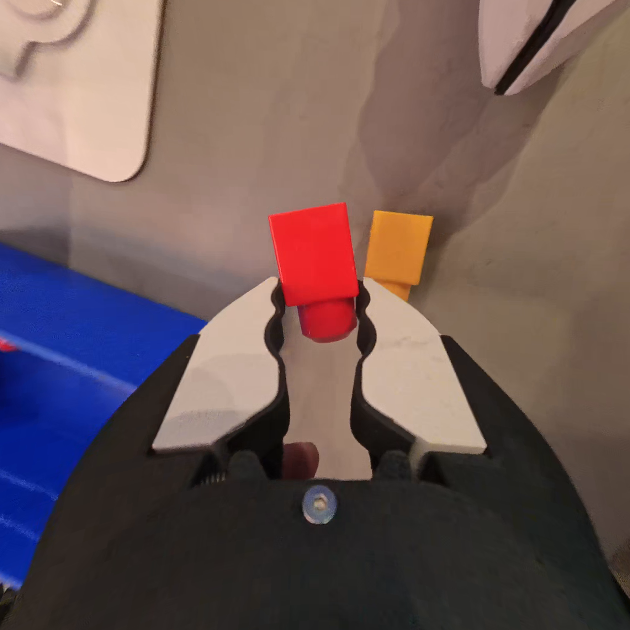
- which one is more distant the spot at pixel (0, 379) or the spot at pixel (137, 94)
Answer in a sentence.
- It would be the spot at pixel (0, 379).
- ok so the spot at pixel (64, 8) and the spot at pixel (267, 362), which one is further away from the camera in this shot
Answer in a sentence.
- The spot at pixel (64, 8) sits farther back.
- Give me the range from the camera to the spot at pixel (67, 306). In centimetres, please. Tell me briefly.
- About 18.5 centimeters.
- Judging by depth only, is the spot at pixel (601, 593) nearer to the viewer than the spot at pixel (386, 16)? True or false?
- True
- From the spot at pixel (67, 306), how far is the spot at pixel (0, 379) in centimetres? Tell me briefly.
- About 22.1 centimeters, straight-line.
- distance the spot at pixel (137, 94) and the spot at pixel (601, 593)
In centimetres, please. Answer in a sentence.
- It's about 28.6 centimeters.
